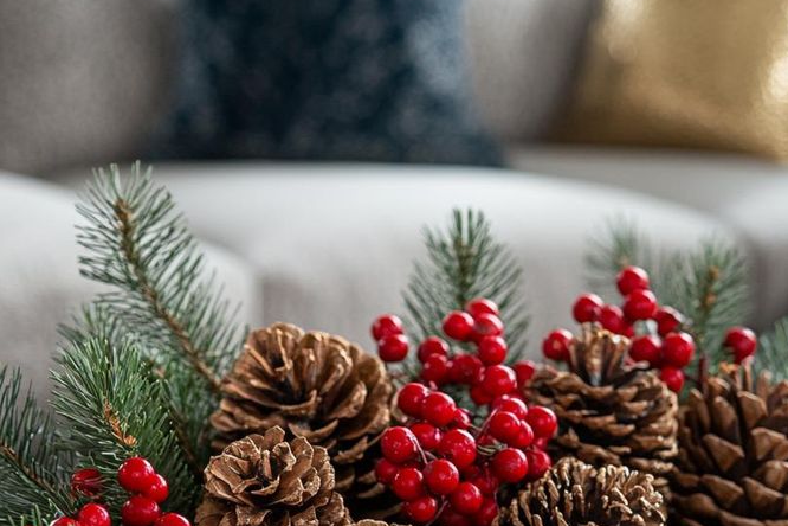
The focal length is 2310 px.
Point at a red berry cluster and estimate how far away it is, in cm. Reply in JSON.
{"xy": [456, 434], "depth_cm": 86.8}
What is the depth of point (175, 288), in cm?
97.1
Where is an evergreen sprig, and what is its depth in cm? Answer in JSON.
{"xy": [680, 281], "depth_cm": 106.6}
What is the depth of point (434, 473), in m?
0.867
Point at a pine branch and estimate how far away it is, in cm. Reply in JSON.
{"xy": [155, 276], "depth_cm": 96.1}
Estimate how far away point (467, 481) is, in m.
0.881
